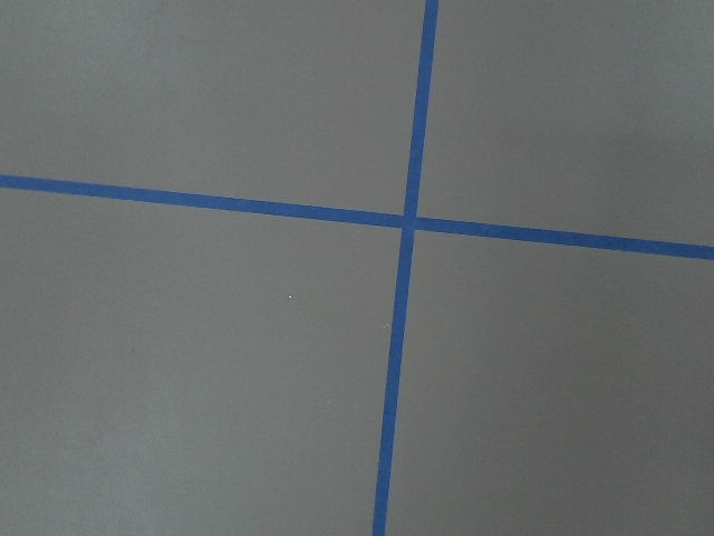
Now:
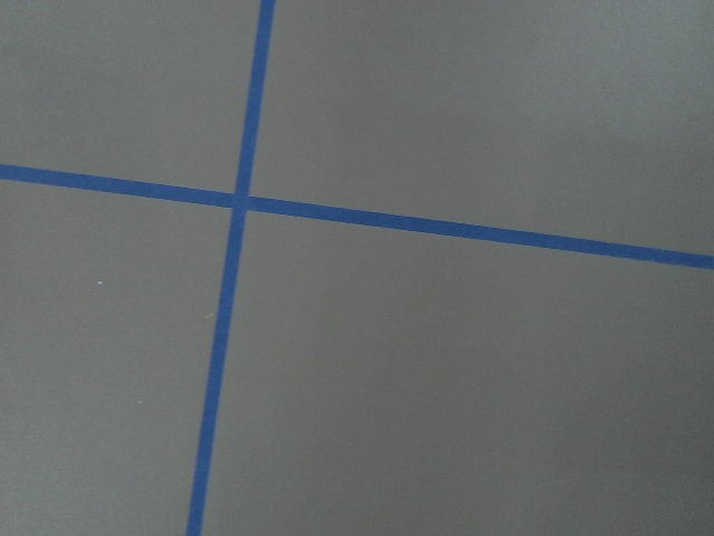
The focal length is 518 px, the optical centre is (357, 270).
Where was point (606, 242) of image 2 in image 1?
out of view
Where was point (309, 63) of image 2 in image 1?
[469, 91]
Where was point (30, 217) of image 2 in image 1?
[228, 242]
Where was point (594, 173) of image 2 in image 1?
out of view
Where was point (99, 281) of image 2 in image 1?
[287, 297]
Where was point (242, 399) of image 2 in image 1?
[415, 402]
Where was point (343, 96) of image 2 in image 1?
[501, 120]
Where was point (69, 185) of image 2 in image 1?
[260, 213]
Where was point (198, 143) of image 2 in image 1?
[370, 170]
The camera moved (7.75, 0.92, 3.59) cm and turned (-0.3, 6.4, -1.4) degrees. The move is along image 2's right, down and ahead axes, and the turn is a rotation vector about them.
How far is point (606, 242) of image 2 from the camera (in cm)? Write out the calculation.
In image 1: out of view, so can't triangulate
Estimated depth ≈ 37.9 cm
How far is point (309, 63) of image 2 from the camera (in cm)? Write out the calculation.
In image 1: (469, 91)
Lens distortion: small
Corrected for the turn = (469, 91) rotated by (0.3, -6.4, 1.4) degrees = (414, 93)
Parallax in x = 414 - 309 = 105 px
Pixels from centre = 414 - 357 = 57 px
Depth = (focal length · move right - pixels from centre · move ahead) / parallax = (518 · 7.75 - 57 · 3.59) / 105 = (4014.5 - 204.63) / 105 = 3809.87 / 105 = 36.3 cm
